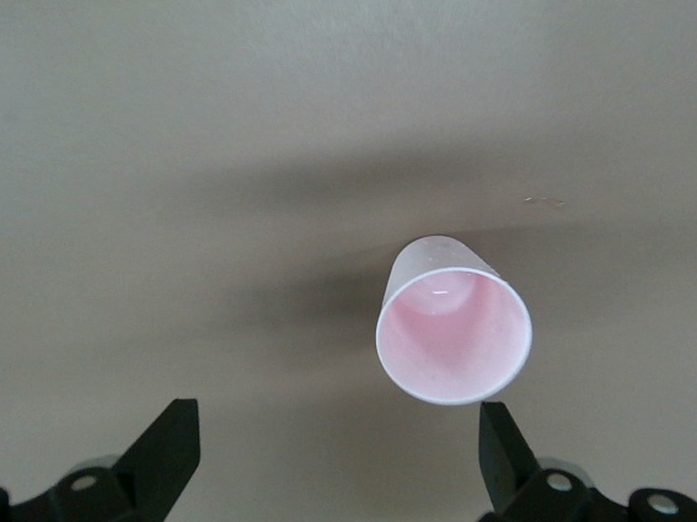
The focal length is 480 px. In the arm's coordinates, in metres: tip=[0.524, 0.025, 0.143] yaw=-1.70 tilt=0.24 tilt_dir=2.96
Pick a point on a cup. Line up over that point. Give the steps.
Cup: pixel (454, 319)
Going straight down, the gripper lands at: (357, 251)
Gap right in the picture ~ 0.062 m
Gap up in the picture ~ -0.042 m
Picture right, in the arm's axes = (cos(yaw), sin(yaw)) = (cos(-1.70), sin(-1.70)) = (-0.129, -0.992)
Picture up, in the arm's axes = (-sin(yaw), cos(yaw)) = (0.992, -0.129)
Move = gap right * picture right + gap up * picture up = 0.062 * (-0.129, -0.992) + (-0.042) * (0.992, -0.129) = (-0.050, -0.056) m
Goal = tip + move = (0.524, 0.025) + (-0.050, -0.056) = (0.474, -0.031) m
Length of the move = sqrt((-0.050)**2 + (-0.056)**2) = 0.075 m
Lined up before moving (within 0.02 m)? 0.075 >= 0.02, so no
